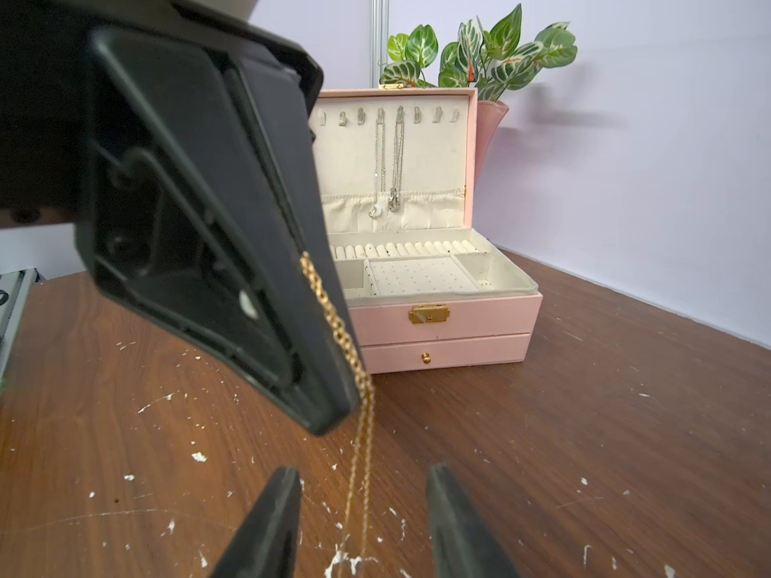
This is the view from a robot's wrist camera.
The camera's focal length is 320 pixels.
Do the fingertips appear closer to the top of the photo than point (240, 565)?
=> yes
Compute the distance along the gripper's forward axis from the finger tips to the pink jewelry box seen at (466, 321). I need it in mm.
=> around 210 millimeters
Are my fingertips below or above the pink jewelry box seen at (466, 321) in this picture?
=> below
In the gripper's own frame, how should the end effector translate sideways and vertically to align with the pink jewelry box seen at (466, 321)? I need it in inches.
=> right: 4.5 inches, down: 3.1 inches
